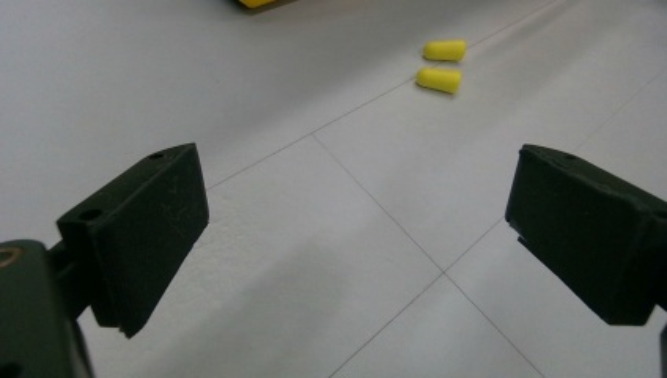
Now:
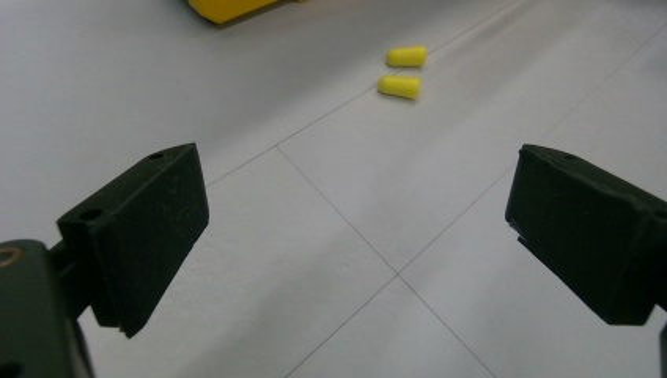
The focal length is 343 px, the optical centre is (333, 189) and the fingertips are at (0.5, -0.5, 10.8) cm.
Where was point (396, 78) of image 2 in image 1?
[436, 71]
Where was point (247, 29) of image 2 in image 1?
[280, 15]
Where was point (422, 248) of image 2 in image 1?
[467, 244]
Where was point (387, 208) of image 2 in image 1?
[428, 202]
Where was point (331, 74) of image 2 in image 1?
[367, 65]
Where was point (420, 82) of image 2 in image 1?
[461, 76]
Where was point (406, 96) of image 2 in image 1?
[445, 90]
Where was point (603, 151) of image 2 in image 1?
[651, 156]
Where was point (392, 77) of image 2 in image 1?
[432, 70]
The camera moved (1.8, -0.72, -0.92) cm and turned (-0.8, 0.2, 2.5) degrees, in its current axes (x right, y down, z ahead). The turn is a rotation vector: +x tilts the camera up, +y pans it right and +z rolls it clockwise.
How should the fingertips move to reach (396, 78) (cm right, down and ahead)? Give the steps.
Match in image 1: (436, 71)
Lens distortion: small
With the camera's turn undone = (436, 71) rotated by (0.8, -0.2, -2.5) degrees = (430, 61)
Disparity in x = 430 - 396 = 34 px
Pixels from centre = 430 - 333 = 97 px
Depth = (focal length * move right - pixels from centre * move ahead) / disparity = (343 * 1.8 - 97 * (-0.92)) / 34 = (617.4 - (-89.24)) / 34 = 706.64 / 34 = 20.8 cm
Right of the camera = (x - centre x) * depth / focal length = (396 - 333) * 20.8 / 343 = 3.8 cm
Down from the camera = (y - centre y) * depth / focal length = (78 - 189) * 20.8 / 343 = -6.7 cm
From the fingertips = (right, down, depth) - fingertips = (3.8, -6.7, 20.8) - (0.5, -0.5, 10.8) = (3.3, -6.2, 10.0) cm
Is that point where the fingertips would close? no
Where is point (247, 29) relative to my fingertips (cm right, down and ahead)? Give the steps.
Match in image 1: (280, 15)
Lens distortion: small
With the camera's turn undone = (280, 15) rotated by (0.8, -0.2, -2.5) degrees = (271, 11)
Disparity in x = 271 - 247 = 24 px
Pixels from centre = 271 - 333 = -62 px
Depth = (focal length * move right - pixels from centre * move ahead) / disparity = (343 * 1.8 - (-62) * (-0.92)) / 24 = (617.4 - 57.04) / 24 = 560.36 / 24 = 23.3 cm
Right of the camera = (x - centre x) * depth / focal length = (247 - 333) * 23.3 / 343 = -5.8 cm
Down from the camera = (y - centre y) * depth / focal length = (29 - 189) * 23.3 / 343 = -10.9 cm
From the fingertips = (right, down, depth) - fingertips = (-5.8, -10.9, 23.3) - (0.5, -0.5, 10.8) = (-6.3, -10.4, 12.5) cm
Is that point where the fingertips would close? no
